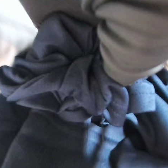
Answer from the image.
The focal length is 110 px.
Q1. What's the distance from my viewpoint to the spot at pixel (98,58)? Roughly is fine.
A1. 71 mm.

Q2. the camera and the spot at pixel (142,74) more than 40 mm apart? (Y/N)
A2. Y.

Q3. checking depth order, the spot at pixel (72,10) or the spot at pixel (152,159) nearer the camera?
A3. The spot at pixel (72,10).

